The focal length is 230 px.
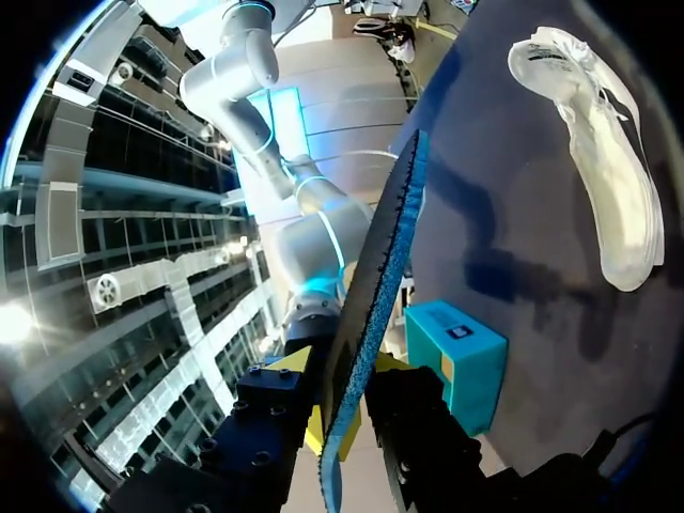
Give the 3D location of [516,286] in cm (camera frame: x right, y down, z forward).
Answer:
(33.1, 4.7, 32.7)

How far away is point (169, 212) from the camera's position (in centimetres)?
398.8

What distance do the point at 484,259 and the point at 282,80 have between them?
252.9cm

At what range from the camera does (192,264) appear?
4129 mm

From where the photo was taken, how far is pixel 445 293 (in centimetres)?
67.9

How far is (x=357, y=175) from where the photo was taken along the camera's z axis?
2.131m

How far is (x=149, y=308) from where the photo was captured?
3044 millimetres

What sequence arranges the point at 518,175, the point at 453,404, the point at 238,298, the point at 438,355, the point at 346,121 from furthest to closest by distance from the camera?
the point at 238,298
the point at 346,121
the point at 438,355
the point at 453,404
the point at 518,175

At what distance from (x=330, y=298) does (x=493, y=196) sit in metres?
0.363

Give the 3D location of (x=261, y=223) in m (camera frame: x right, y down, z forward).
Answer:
(-0.849, -0.411, 2.314)

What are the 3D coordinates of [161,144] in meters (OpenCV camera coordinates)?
(-4.119, -2.712, 3.466)

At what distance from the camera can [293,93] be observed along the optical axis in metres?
1.427

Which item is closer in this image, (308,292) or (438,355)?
(308,292)

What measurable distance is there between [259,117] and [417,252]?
2.493 ft

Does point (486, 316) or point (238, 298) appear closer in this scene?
point (486, 316)

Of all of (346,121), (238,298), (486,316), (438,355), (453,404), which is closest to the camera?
(453,404)

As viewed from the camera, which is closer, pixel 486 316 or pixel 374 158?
pixel 486 316

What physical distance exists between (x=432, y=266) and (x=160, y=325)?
4.762 meters

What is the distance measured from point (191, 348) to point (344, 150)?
14.152ft

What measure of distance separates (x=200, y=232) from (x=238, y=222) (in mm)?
1578

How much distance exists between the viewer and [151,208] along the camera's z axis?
3.480 metres

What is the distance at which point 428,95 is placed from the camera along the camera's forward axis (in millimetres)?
461

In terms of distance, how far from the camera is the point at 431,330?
508mm
